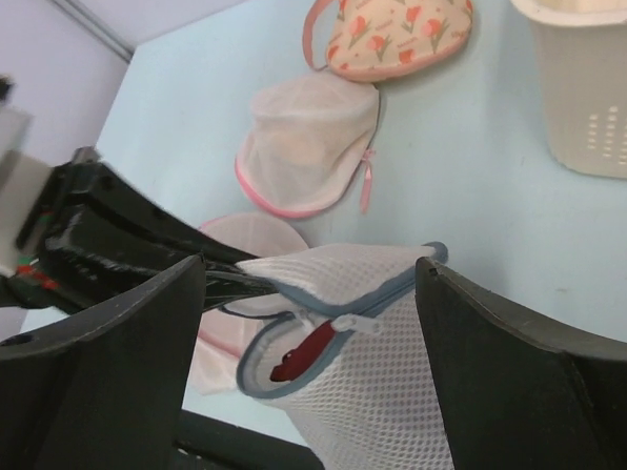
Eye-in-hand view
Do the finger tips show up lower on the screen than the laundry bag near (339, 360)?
Nope.
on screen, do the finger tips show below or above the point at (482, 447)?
The finger tips appear above the point at (482, 447) in the photo.
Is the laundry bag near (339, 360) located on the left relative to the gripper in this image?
nope
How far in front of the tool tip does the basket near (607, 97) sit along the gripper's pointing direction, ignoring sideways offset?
In the pointing direction, the distance still to close between the jaws and the basket near (607, 97) is 14.0 cm.
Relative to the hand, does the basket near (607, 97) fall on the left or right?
To bring the tool in line with the basket near (607, 97), nudge it right.
